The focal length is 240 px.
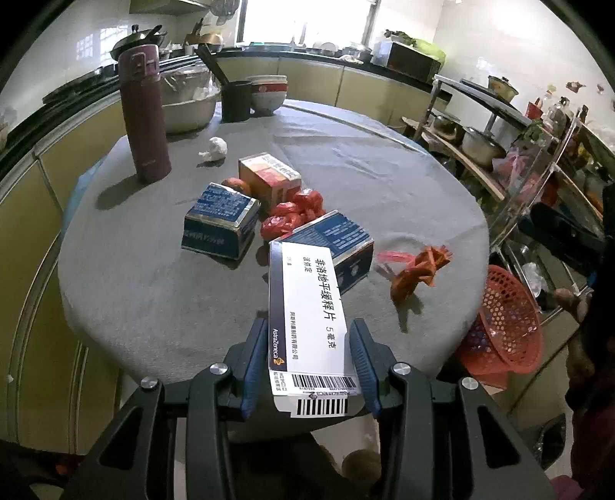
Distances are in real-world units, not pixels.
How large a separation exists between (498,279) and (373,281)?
39.4cm

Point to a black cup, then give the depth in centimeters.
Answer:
(236,100), 45.5 centimeters

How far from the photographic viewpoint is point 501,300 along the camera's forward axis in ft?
1.374

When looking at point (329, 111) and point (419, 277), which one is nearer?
point (419, 277)

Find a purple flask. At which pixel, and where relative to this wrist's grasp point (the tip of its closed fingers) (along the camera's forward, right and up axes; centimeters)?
(144, 112), offset (8.9, -22.7, 24.8)

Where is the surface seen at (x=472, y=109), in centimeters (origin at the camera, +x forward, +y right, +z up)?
(100.9, 109.4, 102.3)

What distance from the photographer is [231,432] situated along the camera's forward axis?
0.160 metres

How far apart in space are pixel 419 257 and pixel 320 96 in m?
1.569

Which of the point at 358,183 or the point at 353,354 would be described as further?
the point at 358,183

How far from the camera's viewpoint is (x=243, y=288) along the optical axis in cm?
22.3

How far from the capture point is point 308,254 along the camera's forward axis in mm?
165

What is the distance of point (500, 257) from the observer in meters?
0.611

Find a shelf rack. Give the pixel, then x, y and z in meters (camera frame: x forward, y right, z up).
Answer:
[469, 165], at (0.684, 0.620, 0.377)

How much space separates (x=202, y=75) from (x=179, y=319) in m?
0.504

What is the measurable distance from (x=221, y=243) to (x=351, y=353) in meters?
0.171

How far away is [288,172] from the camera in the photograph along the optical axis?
279 millimetres

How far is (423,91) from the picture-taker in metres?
1.220

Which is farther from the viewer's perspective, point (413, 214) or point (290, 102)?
point (290, 102)

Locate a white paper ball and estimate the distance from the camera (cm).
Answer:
[215,149], 33.4 cm

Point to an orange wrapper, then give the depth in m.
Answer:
(419, 269), 0.202 m

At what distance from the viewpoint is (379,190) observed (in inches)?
14.67

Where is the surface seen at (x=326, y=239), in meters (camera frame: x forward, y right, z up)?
(0.226, 0.019, 0.024)

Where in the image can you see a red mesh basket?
(504, 319)
